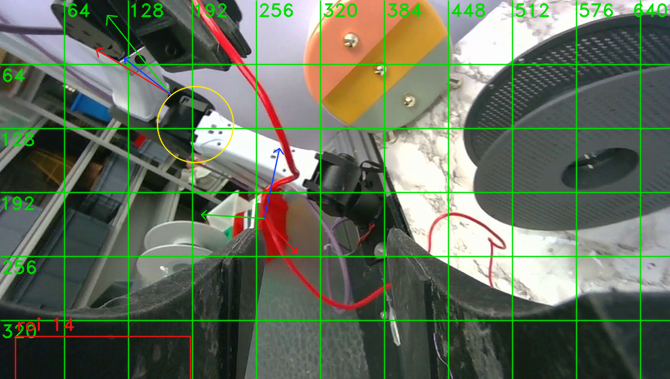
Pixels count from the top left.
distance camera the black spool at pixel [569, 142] Approximately 25.7 centimetres.
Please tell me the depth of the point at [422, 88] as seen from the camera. Depth: 58.7 centimetres.
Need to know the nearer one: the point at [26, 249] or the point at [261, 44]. Going with the point at [261, 44].
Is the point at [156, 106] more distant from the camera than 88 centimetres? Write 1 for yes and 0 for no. 0
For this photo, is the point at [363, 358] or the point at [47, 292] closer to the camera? Going with the point at [363, 358].
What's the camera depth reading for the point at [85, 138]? It's roughly 235.7 centimetres from the lens.
